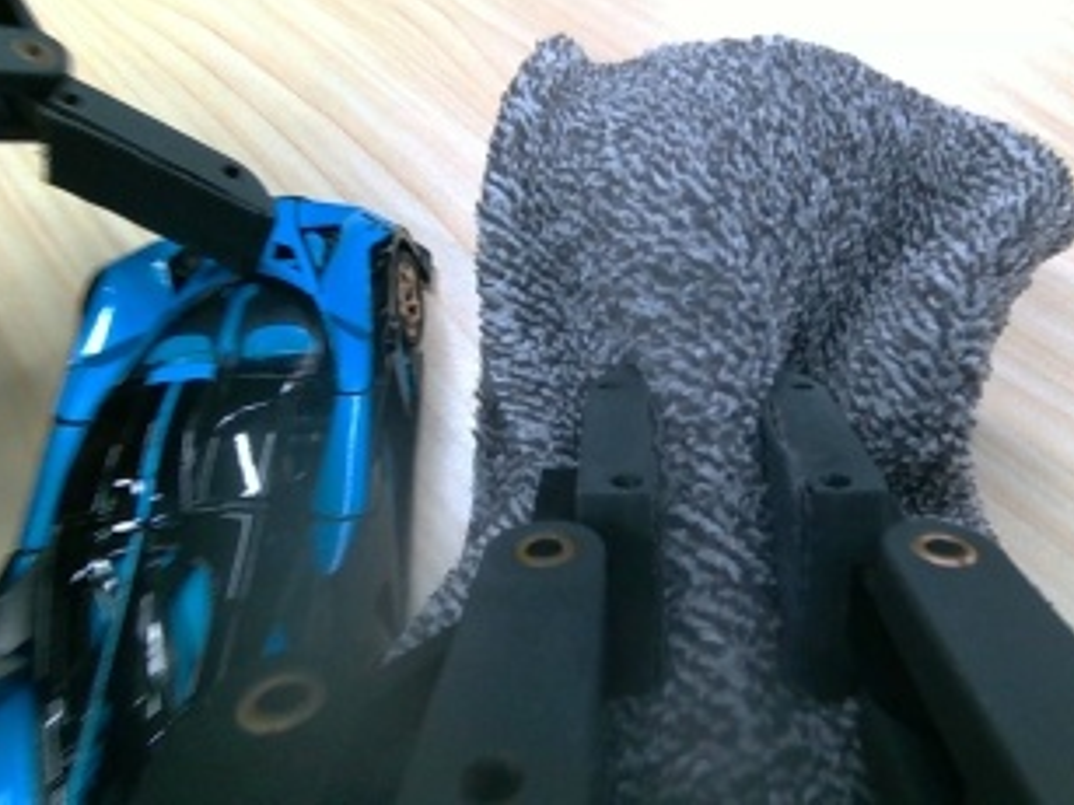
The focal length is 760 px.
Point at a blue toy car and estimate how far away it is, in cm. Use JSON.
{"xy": [197, 610], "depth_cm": 11.5}
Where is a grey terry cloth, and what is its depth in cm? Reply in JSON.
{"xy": [753, 215], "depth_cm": 8.9}
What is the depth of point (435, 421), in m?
0.17
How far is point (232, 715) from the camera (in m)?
0.05
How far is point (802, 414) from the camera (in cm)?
7.6
